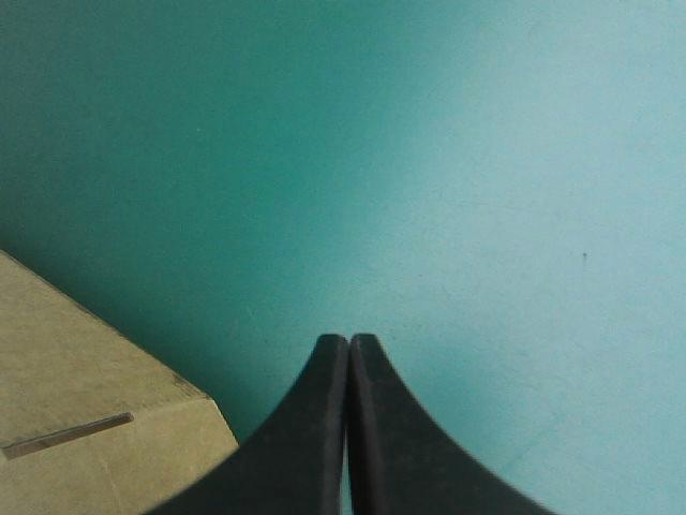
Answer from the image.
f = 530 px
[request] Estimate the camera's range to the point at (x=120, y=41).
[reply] 389 mm
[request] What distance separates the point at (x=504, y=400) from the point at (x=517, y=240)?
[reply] 90 mm
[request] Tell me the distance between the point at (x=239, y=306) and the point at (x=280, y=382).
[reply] 53 mm
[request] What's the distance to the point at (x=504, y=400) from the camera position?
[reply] 291 mm
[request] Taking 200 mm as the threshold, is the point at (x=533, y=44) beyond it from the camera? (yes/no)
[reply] Yes
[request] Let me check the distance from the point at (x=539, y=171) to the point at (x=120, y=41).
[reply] 306 mm
